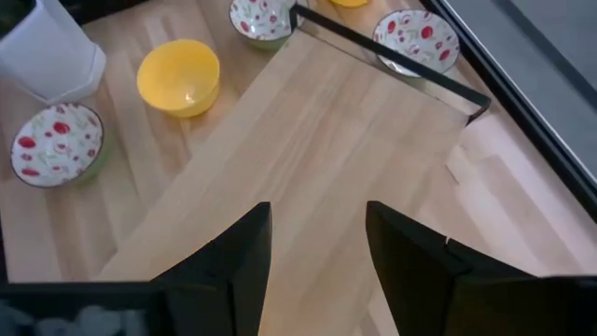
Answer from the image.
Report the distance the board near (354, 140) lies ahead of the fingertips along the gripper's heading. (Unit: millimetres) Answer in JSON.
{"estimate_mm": 177}
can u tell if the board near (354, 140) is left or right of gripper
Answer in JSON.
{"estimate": "right"}
